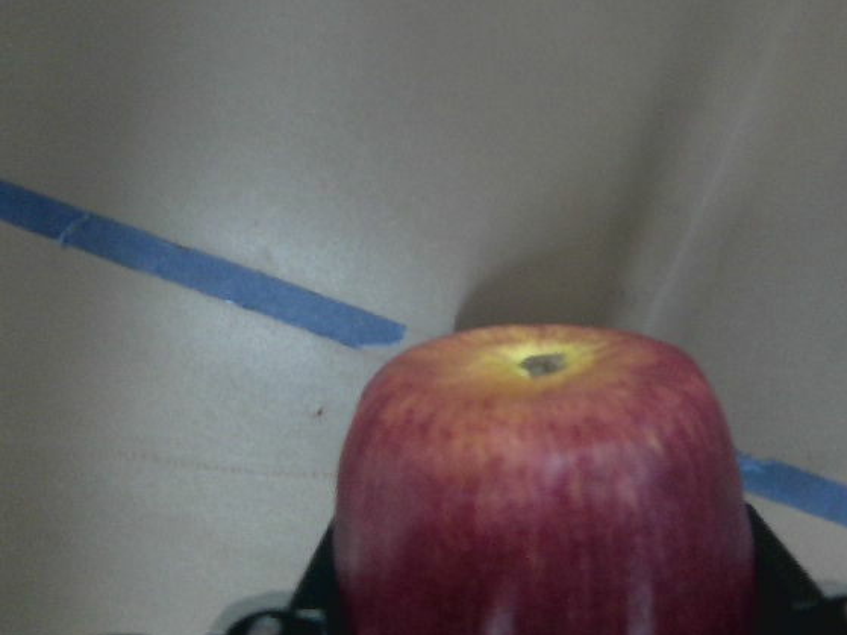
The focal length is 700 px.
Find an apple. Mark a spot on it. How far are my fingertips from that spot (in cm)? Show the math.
Where the fingertips would meet: pixel (540, 534), depth: about 16.0 cm
Apple: pixel (540, 479), depth: about 12.5 cm
Forward = object depth - fingertip depth = 12.5 - 16.0 = -3.5 cm
Right of the fingertips: about -0.3 cm
Down from the fingertips: about -2.2 cm
Total distance = sqrt(forward^2 + right^2 + down^2) = sqrt((-3.5)^2 + (-0.3)^2 + (-2.2)^2) = 4.1 cm
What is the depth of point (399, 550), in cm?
13.0
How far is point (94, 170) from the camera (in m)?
0.161
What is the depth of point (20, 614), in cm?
20.1
